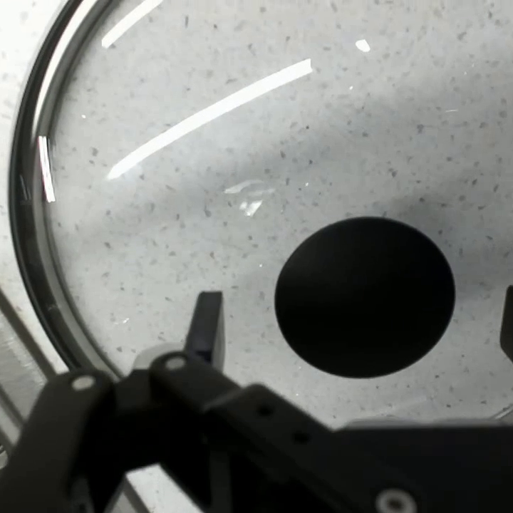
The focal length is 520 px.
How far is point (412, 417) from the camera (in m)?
0.267
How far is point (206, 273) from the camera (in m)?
0.238
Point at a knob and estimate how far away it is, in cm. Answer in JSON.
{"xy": [365, 298], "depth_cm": 16.7}
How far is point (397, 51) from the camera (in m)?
0.201
